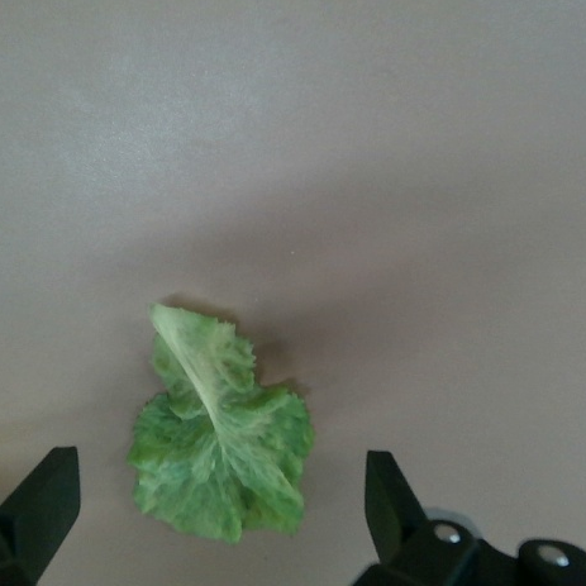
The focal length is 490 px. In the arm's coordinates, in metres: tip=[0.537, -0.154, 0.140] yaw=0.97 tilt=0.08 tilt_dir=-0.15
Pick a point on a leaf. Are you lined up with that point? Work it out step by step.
Leaf: at (220, 449)
Spot straight below the gripper: (230, 345)
Gap right in the image: about -0.008 m
Gap up in the image: about -0.068 m
Image right, in the arm's axes = (cos(yaw), sin(yaw)) = (cos(0.97), sin(0.97)) = (0.565, 0.825)
Image up, in the arm's axes = (-sin(yaw), cos(yaw)) = (-0.825, 0.565)
Move = gap right * image right + gap up * image up = -0.008 * (0.565, 0.825) + (-0.068) * (-0.825, 0.565) = (0.052, -0.045) m
New position = tip + move = (0.537, -0.154) + (0.052, -0.045) = (0.589, -0.199) m
Length of the move = sqrt(0.052^2 + (-0.045)^2) = 0.069 m
Lined up (within 0.02 m)? 0.069 >= 0.02, so no
